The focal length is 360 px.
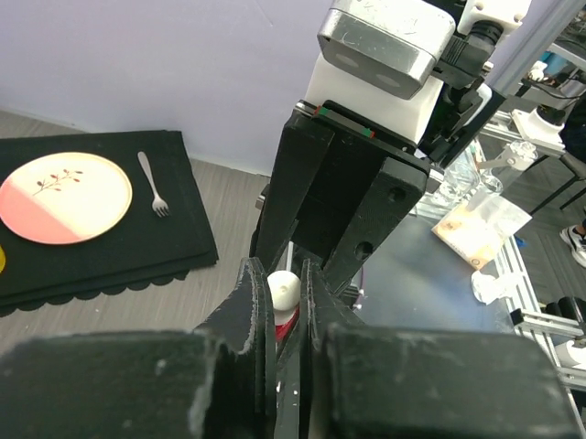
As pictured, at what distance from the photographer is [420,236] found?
2.759ft

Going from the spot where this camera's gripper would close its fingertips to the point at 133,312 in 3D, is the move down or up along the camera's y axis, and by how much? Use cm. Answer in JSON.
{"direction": "down", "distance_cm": 12.6}

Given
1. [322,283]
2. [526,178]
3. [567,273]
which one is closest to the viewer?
[322,283]

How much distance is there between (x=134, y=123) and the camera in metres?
0.80

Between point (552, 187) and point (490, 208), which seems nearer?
point (490, 208)

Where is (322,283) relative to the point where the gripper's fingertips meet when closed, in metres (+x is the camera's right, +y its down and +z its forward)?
(0.012, 0.001, -0.039)

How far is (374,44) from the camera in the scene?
4.68 inches

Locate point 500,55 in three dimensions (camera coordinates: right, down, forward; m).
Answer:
(0.347, -0.279, 0.597)

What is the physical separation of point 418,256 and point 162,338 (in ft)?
2.71

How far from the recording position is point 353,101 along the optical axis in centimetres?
16.6

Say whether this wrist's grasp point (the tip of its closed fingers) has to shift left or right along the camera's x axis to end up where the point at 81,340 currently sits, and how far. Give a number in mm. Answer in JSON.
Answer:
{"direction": "left", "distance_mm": 16}

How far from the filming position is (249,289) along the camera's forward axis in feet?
0.34

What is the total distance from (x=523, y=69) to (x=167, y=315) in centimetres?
71.5

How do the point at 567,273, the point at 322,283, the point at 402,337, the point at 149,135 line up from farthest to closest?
the point at 567,273 → the point at 149,135 → the point at 322,283 → the point at 402,337

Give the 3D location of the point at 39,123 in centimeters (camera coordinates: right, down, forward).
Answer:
(-53.0, -20.5, 74.1)

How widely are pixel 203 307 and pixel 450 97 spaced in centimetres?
49.2

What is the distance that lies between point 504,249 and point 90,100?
1020mm

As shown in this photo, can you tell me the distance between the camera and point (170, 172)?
74.3 cm

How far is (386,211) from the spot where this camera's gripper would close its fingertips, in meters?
0.05

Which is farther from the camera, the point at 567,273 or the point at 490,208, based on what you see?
the point at 567,273

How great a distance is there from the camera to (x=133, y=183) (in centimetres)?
70.1

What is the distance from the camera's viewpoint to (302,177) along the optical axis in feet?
0.55

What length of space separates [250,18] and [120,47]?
255 millimetres

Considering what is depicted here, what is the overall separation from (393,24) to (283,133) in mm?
63

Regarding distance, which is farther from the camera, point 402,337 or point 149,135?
point 149,135

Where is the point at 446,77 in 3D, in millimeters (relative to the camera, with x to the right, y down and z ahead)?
(57, -54, 132)

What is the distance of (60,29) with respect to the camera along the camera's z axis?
64.4 cm
